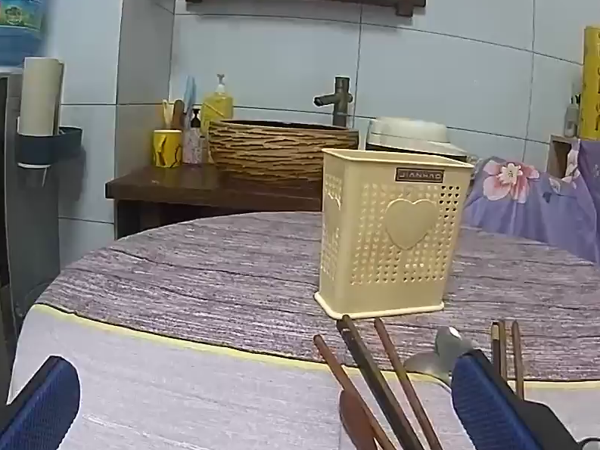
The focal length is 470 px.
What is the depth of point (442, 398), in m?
0.307
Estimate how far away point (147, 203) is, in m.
1.057
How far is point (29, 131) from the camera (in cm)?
86.8
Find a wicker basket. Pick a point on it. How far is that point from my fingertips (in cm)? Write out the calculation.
Where the fingertips would meet: at (264, 345), depth ≈ 13.1 cm
Wicker basket: at (257, 149), depth ≈ 102.9 cm
Ahead = object depth - fingertip depth = 102.9 - 13.1 = 89.8 cm
Right of the fingertips ≈ -1.6 cm
Down from the fingertips ≈ -20.3 cm
Total distance = sqrt(ahead^2 + right^2 + down^2) = sqrt(89.8^2 + (-1.6)^2 + (-20.3)^2) = 92.1 cm
